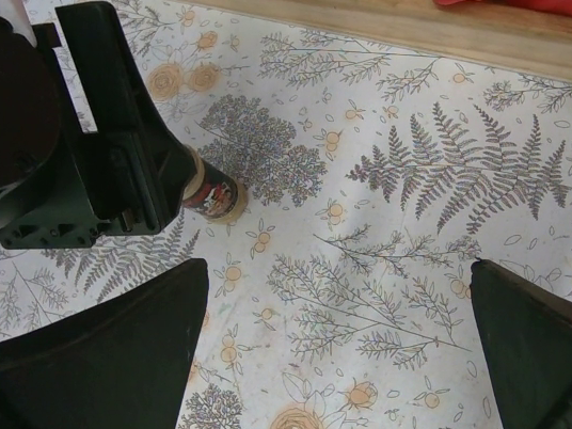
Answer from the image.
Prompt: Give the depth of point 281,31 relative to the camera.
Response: 41.1 cm

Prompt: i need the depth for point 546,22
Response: 27.5 cm

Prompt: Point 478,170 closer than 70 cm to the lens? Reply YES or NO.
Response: YES

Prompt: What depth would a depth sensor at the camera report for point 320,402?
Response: 31.9 cm

